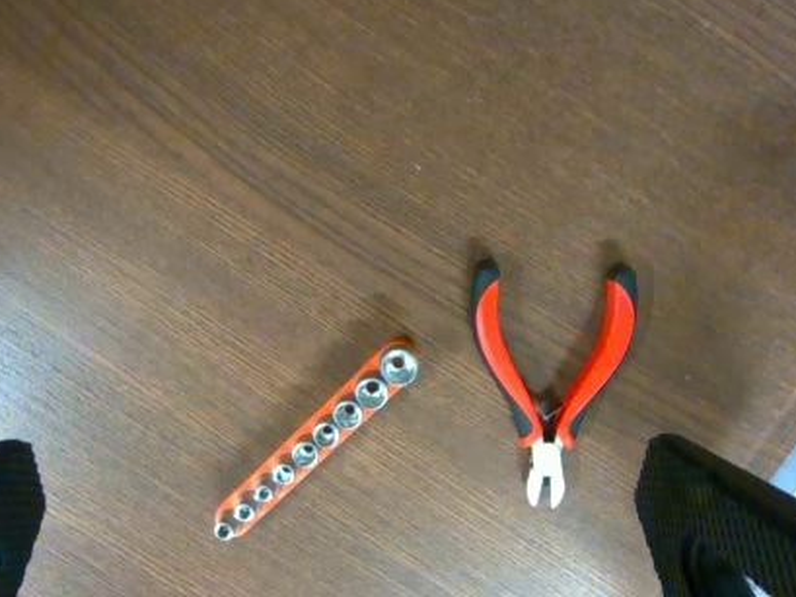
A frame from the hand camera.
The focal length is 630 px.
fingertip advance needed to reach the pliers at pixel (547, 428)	5.6 inches
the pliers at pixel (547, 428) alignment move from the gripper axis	right by 3.5 inches; down by 4.7 inches
